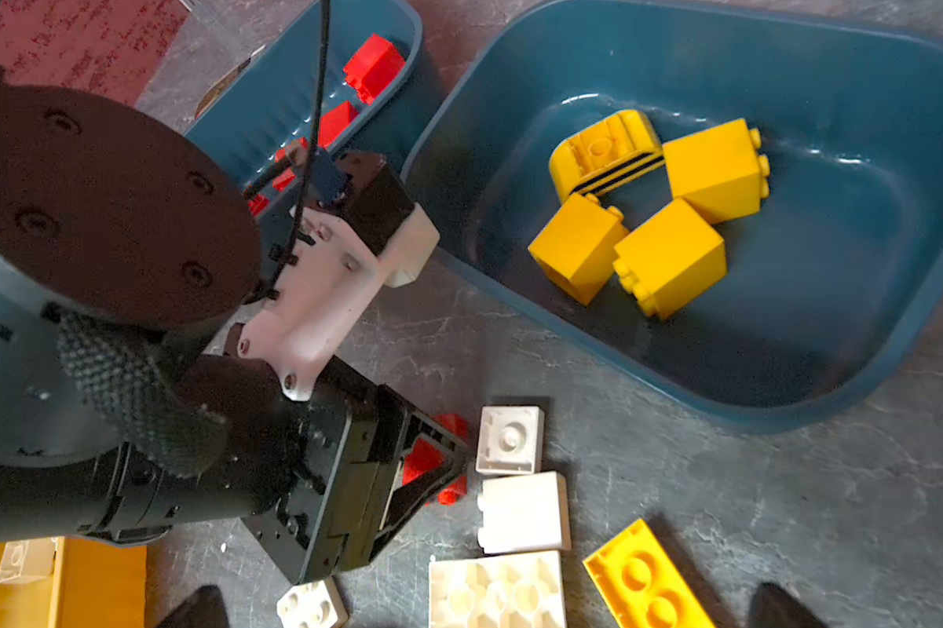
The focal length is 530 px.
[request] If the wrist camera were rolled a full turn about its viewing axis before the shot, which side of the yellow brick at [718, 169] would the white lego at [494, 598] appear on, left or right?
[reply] left
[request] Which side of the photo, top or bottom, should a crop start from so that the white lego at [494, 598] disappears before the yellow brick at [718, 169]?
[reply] bottom
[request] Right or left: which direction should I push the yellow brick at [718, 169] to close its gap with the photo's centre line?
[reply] left
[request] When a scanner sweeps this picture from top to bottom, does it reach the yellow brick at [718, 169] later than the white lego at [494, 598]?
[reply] no
